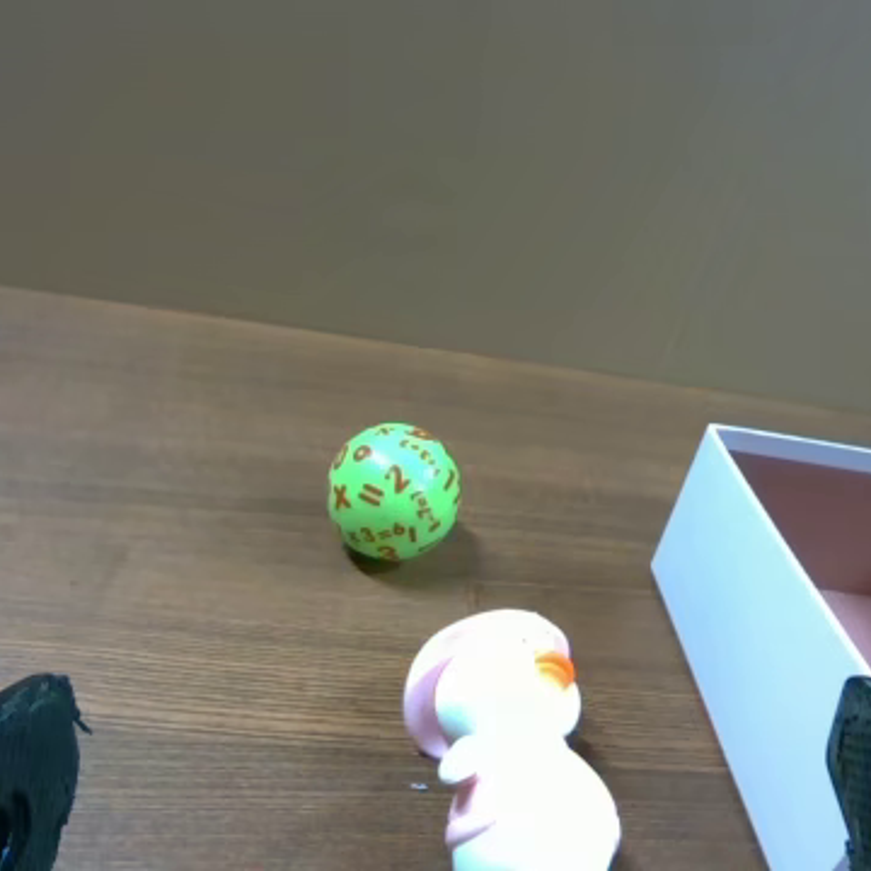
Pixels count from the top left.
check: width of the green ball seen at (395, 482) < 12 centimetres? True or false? true
